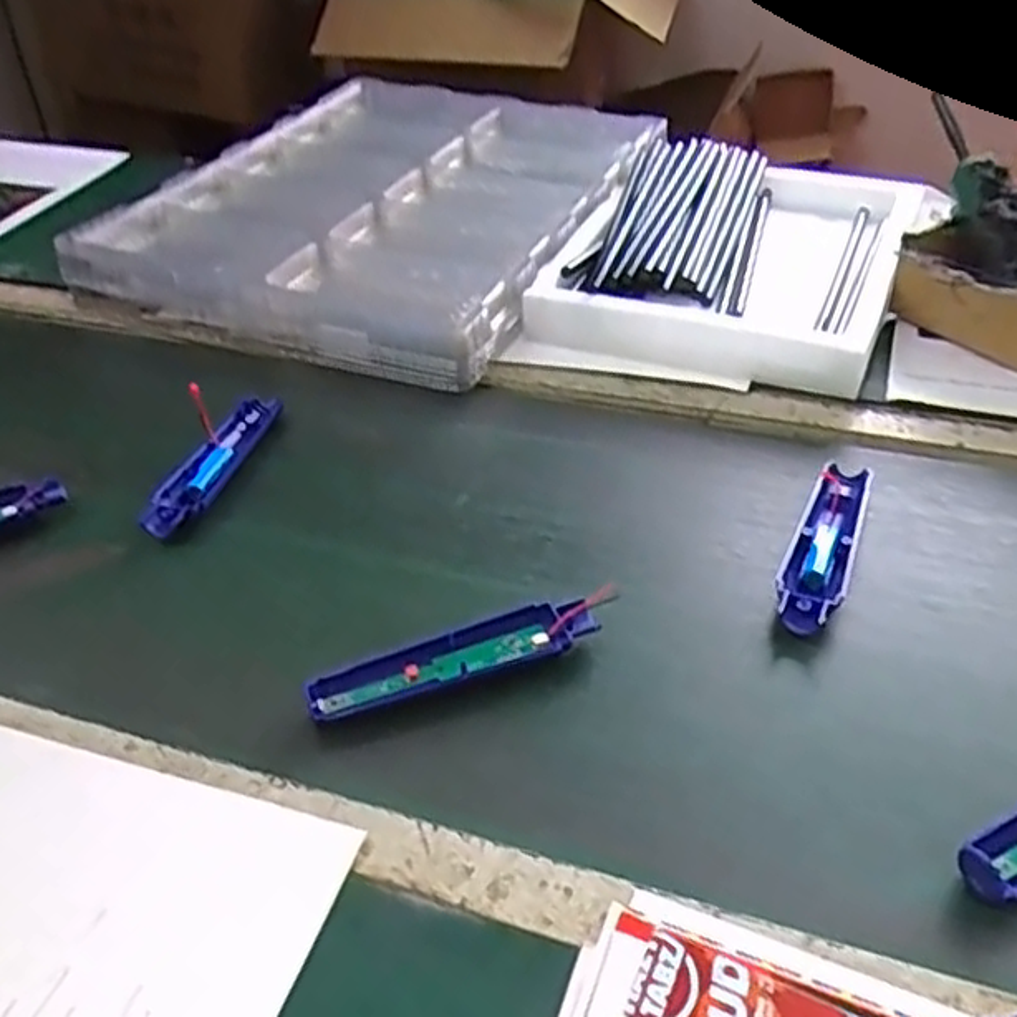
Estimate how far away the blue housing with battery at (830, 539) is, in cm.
63.4
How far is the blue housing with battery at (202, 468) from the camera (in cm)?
72.1
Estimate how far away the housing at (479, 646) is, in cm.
56.5
